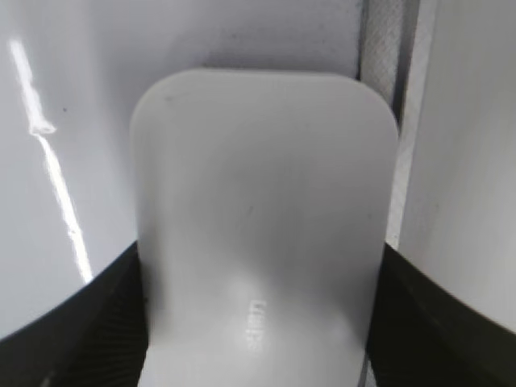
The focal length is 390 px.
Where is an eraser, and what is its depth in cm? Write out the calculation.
Pixel: (266, 202)
Endpoints: (138, 228), (385, 228)
Size in the image = 385 - 138 = 247 px
Actual size ≈ 6.0 cm
Depth = focal length · actual size / size in the image = 390 · 6.0 / 247 = 9.5 cm
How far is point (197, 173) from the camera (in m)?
0.090
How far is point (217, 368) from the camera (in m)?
0.107
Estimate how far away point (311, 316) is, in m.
0.101
